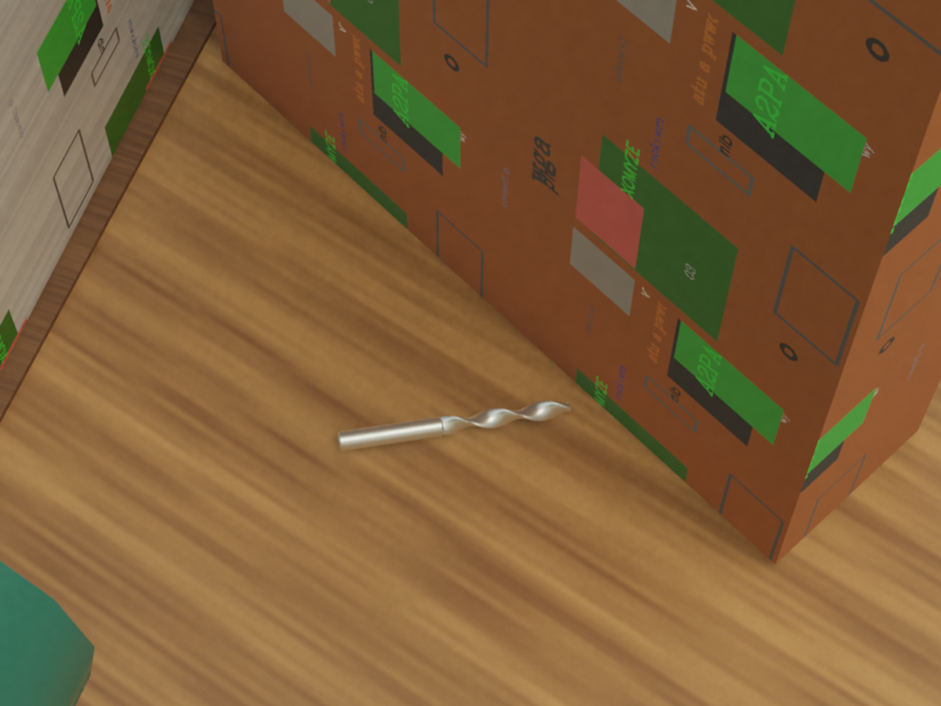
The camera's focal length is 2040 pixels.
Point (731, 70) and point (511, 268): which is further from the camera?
point (511, 268)

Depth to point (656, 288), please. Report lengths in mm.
447

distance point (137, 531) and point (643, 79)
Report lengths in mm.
181

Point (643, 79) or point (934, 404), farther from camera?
point (934, 404)

